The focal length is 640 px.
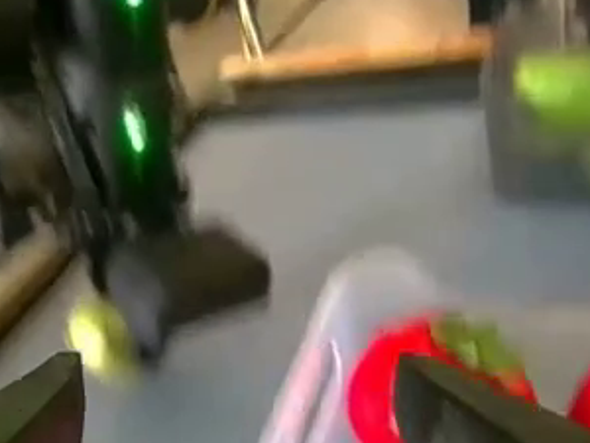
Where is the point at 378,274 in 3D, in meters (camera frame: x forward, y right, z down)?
(0.266, 0.032, 0.022)

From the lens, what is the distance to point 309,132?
59.8 cm

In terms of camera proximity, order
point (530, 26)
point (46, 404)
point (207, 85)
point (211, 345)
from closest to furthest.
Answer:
1. point (46, 404)
2. point (211, 345)
3. point (530, 26)
4. point (207, 85)

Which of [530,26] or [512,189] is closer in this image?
[512,189]

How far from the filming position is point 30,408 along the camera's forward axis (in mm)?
76

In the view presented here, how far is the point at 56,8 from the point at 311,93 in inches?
16.90

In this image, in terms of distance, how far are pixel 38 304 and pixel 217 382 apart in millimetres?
172

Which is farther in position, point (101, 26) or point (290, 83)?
point (290, 83)

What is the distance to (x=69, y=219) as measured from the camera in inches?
10.69

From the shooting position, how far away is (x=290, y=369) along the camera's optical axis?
13.64 inches

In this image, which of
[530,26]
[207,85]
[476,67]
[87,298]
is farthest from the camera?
[207,85]

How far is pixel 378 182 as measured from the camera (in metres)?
0.498

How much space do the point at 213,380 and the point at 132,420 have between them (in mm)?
49

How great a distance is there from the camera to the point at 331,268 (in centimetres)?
41.5

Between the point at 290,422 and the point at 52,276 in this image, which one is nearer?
the point at 290,422

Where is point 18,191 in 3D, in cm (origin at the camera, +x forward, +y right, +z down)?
(24.6, -11.3, -1.2)

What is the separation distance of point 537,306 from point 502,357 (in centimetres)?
13.2

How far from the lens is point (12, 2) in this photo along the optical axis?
214 millimetres

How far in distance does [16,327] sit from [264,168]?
0.245 metres

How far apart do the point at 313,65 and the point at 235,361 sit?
43.2 cm

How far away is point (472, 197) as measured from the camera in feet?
1.506

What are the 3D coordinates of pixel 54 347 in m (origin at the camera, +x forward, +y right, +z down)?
(0.392, -0.157, 0.082)

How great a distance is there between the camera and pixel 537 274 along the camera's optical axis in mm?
380
